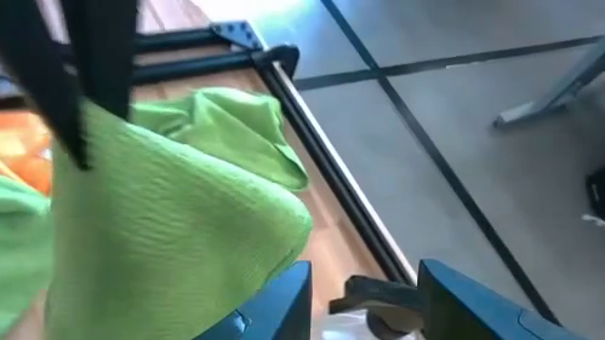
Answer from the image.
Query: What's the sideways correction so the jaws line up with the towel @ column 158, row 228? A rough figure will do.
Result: left 6cm
